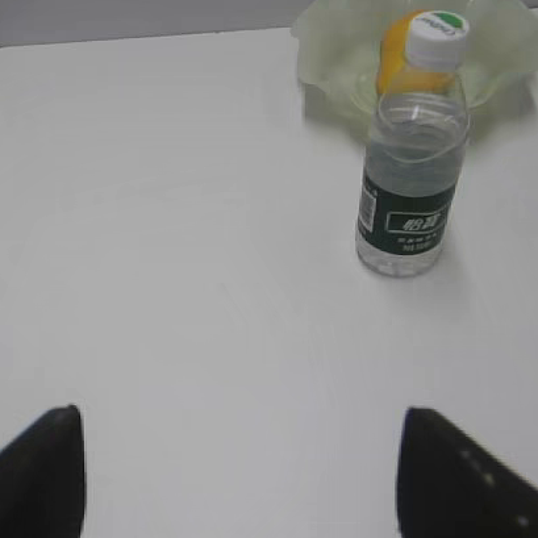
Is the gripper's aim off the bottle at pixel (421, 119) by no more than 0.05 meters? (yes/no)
no
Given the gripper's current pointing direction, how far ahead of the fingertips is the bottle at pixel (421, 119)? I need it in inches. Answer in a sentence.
The along-axis distance from the fingertips to the bottle at pixel (421, 119) works out to 10.4 inches.
